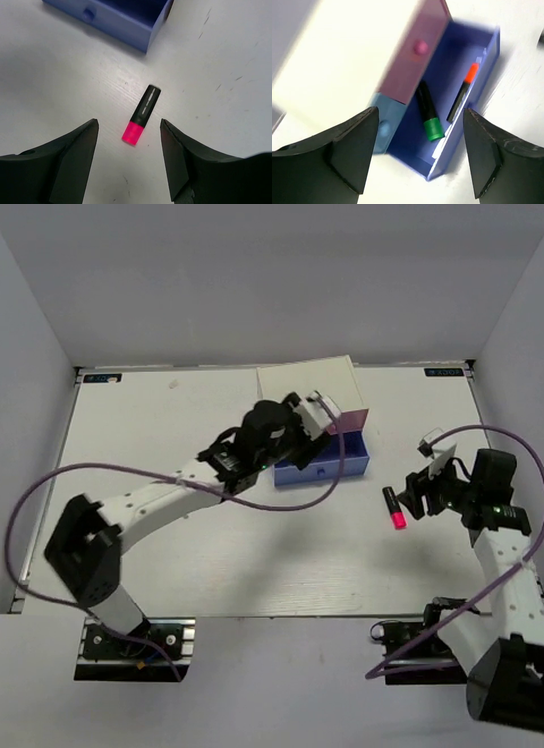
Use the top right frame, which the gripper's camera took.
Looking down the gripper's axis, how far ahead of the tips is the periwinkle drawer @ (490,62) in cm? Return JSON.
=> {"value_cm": 15.0}
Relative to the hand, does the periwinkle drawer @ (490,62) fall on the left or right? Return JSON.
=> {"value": "right"}
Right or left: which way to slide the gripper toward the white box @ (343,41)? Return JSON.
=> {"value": "left"}
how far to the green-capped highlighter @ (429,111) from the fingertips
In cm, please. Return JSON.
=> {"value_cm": 19.4}
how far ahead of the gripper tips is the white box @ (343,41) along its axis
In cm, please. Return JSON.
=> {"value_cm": 13.3}
